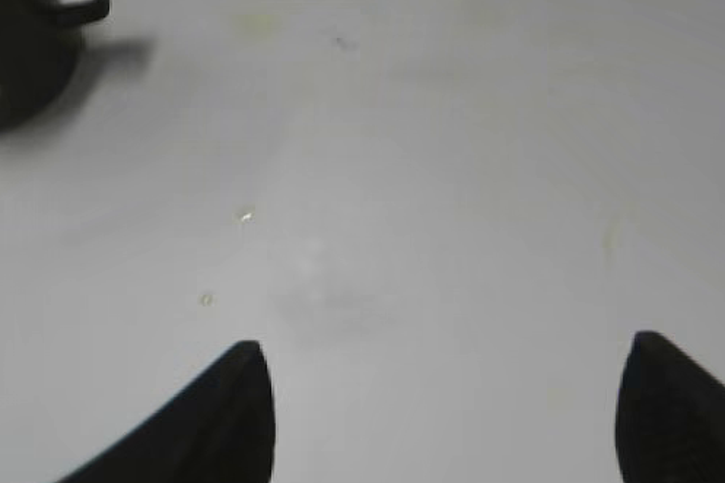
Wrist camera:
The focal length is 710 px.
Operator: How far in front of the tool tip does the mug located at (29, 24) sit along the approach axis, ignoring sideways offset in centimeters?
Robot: 27.2 centimetres
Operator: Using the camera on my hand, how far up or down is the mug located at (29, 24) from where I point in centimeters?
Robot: Up by 2.5 centimetres
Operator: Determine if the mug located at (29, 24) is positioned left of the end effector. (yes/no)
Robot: Yes
